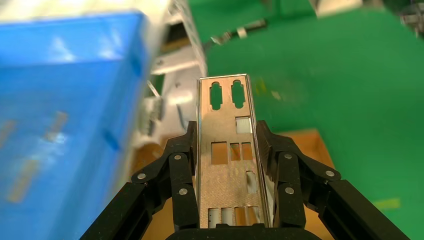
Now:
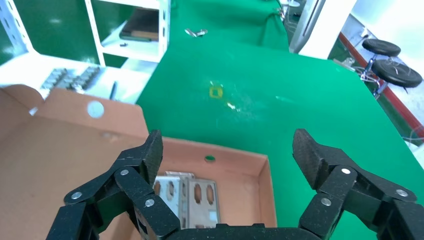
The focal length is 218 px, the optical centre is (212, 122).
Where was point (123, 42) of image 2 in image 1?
[159, 60]
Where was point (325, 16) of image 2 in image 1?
out of view
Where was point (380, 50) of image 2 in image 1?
out of view
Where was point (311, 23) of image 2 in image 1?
out of view
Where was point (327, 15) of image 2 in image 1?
out of view
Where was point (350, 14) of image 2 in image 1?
out of view
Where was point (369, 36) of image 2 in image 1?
out of view
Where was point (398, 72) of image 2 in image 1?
out of view
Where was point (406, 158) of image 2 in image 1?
out of view
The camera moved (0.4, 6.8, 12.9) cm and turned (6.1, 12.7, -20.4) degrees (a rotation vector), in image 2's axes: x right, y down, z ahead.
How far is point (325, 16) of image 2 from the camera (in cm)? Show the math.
Same point in image 1: out of view, so can't triangulate
Depth ≈ 150.9 cm
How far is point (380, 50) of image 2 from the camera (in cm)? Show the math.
Same point in image 1: out of view, so can't triangulate
Depth ≈ 194.5 cm
